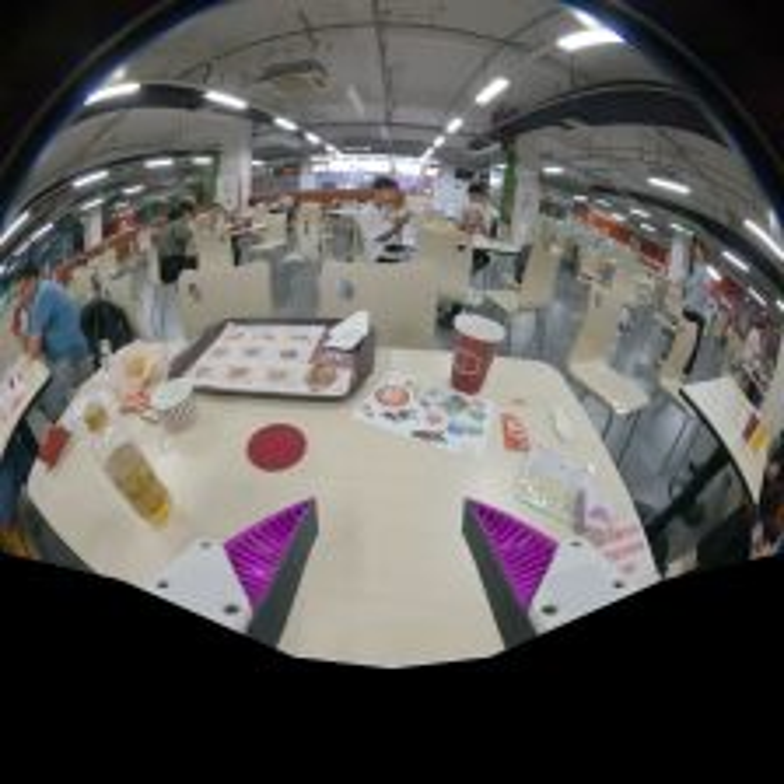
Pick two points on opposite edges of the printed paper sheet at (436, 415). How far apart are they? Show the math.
True size ≈ 21.0 cm
Edges: (368, 396), (488, 431)
Size in the image = √((488 - 368)² + (431 - 396)²) = 125 px
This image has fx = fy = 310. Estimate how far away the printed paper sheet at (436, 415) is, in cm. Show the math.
Depth = focal length × true size / size in the image = 310 × 21.0 / 125 = 52.1 cm
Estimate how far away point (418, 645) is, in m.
0.21
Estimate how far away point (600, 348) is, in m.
1.25
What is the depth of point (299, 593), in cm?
25.1
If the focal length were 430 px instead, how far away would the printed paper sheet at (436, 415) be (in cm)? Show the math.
Depth = focal length × true size / size in the image = 430 × 21.0 / 125 = 72.2 cm
